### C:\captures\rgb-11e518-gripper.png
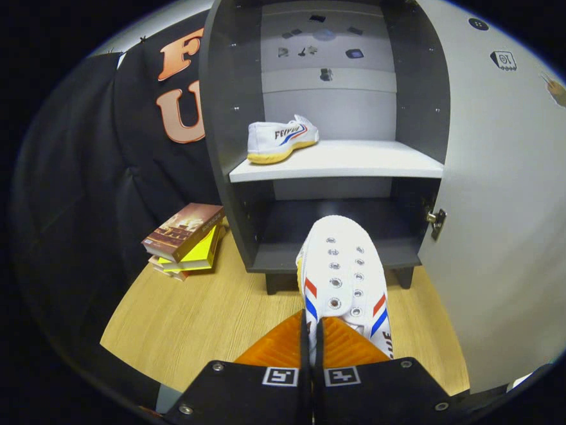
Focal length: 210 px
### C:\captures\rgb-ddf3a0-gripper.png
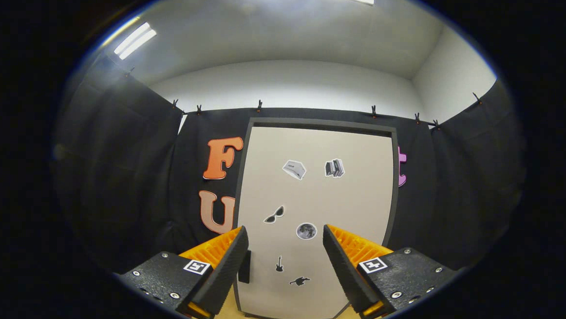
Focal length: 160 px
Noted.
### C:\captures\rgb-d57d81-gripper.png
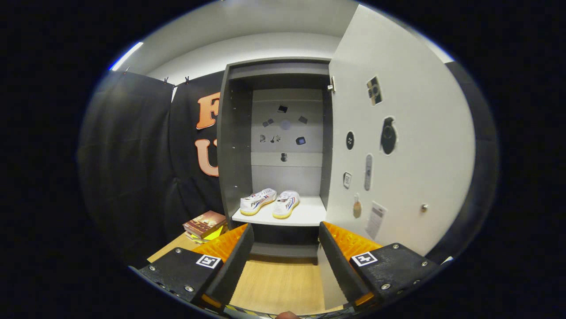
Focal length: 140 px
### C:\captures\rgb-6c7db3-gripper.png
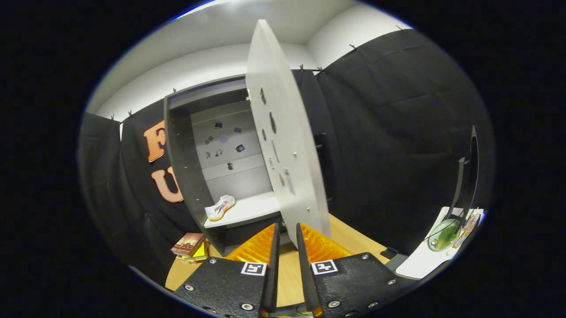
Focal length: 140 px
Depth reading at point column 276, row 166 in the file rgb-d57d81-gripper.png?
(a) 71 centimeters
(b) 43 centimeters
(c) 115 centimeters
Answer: (a)
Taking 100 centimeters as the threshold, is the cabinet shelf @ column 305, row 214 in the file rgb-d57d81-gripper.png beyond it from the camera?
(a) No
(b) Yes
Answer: (a)
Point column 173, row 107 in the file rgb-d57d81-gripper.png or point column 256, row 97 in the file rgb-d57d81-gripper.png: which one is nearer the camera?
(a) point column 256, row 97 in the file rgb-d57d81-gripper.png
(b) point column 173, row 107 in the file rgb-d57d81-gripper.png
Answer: (a)
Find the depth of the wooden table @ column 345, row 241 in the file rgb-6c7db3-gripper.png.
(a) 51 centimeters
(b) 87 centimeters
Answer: (a)
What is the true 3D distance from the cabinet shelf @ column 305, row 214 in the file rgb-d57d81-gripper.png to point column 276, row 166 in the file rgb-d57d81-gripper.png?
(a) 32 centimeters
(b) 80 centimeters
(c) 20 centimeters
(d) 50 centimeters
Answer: (a)
